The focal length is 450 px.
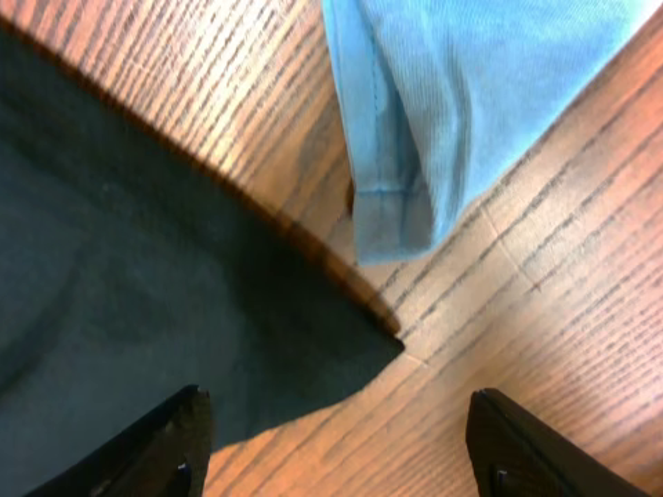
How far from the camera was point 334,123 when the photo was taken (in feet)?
0.400

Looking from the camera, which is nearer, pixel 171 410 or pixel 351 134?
pixel 171 410

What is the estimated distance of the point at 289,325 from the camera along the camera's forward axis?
0.152 m

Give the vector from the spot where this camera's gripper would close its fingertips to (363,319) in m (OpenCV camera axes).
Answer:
(0.010, -0.011, 0.054)

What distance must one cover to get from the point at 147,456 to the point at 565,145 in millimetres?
122

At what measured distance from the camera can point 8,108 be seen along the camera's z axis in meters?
0.124

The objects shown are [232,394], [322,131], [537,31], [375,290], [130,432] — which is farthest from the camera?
[232,394]

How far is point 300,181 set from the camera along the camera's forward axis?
129mm

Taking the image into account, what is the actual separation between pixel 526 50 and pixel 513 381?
4.36 inches

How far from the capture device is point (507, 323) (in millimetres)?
148

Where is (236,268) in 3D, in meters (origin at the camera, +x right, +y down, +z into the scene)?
(-0.030, 0.006, 0.143)

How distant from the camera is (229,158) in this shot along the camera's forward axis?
0.418 feet

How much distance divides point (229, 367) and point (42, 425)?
8.6cm

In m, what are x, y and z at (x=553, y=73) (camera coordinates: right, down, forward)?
(0.052, -0.041, 0.104)

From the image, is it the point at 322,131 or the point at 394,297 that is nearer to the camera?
the point at 322,131

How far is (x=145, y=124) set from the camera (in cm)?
12.4

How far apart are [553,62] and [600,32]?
1.2cm

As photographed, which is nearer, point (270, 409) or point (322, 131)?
point (322, 131)

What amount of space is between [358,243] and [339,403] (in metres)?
0.074

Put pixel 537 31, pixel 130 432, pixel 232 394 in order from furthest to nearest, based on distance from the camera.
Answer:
pixel 232 394, pixel 537 31, pixel 130 432

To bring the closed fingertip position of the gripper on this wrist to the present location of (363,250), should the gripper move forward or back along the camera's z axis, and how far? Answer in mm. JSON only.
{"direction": "forward", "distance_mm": 27}

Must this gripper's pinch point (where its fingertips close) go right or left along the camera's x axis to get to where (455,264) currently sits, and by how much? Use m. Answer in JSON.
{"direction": "right", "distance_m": 0.037}

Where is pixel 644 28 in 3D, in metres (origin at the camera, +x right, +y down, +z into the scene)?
(0.077, -0.054, 0.108)

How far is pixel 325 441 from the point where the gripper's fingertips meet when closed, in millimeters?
91

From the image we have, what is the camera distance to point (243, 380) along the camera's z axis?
6.44 inches

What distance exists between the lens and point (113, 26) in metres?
0.114
